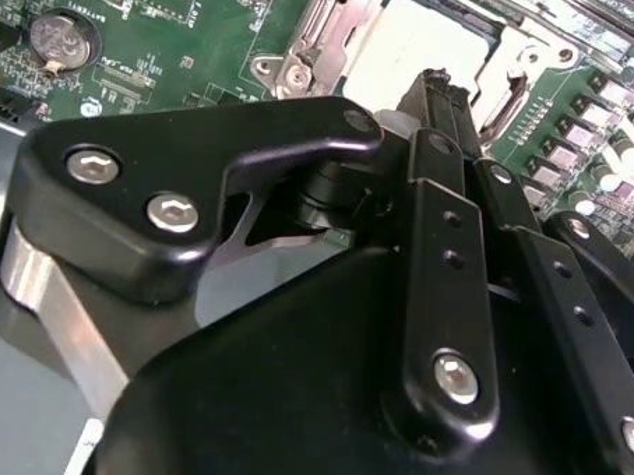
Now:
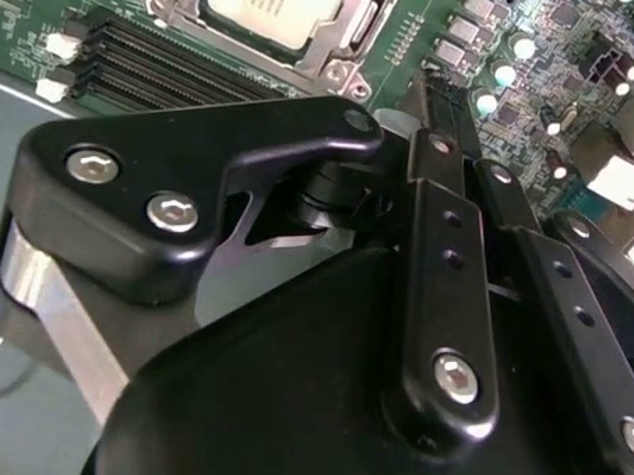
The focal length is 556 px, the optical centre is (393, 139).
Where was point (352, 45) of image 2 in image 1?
[483, 129]
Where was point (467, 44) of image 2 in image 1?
[594, 126]
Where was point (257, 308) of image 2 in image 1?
on the gripper
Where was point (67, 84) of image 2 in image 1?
hidden
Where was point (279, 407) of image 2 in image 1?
on the gripper
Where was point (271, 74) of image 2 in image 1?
hidden
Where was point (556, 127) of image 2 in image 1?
out of view
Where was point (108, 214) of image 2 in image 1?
on the gripper
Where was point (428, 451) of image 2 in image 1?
on the gripper
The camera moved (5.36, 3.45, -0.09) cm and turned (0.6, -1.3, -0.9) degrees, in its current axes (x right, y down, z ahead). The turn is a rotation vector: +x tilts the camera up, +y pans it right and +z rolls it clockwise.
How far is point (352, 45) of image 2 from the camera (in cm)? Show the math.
In image 1: (483, 129)
Lens distortion: small
With the camera's turn undone = (483, 129) rotated by (-0.6, 1.3, 0.9) degrees = (496, 136)
Parallax in x = 496 − 352 = 144 px
Pixels from centre = 496 − 393 = 103 px
Depth = (focal length × move right − pixels from centre × move ahead) / parallax = (556 × 5.36 − 103 × (-0.09)) / 144 = (2980.16 − (-9.27)) / 144 = 2989.43 / 144 = 20.8 cm
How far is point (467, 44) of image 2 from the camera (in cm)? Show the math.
In image 1: (594, 126)
Lens distortion: small
With the camera's turn undone = (594, 126) rotated by (-0.6, 1.3, 0.9) degrees = (608, 135)
Parallax in x = 608 − 467 = 141 px
Pixels from centre = 608 − 393 = 215 px
Depth = (focal length × move right − pixels from centre × move ahead) / parallax = (556 × 5.36 − 215 × (-0.09)) / 141 = (2980.16 − (-19.35)) / 141 = 2999.51 / 141 = 21.3 cm
